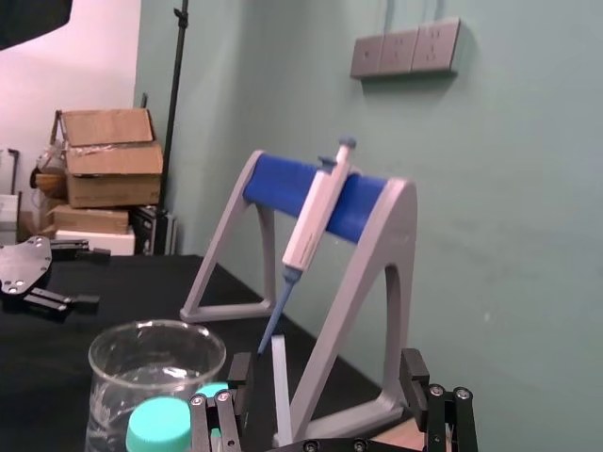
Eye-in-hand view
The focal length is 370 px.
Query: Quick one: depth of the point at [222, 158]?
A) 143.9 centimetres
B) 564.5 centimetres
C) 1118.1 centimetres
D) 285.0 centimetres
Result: A
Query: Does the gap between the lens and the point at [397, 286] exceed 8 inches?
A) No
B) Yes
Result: B
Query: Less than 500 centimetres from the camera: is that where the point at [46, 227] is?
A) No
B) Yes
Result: B
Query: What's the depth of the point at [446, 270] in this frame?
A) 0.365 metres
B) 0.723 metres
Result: B
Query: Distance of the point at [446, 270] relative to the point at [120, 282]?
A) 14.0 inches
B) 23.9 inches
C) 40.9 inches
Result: B
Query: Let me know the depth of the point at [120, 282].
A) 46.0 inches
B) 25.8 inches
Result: B
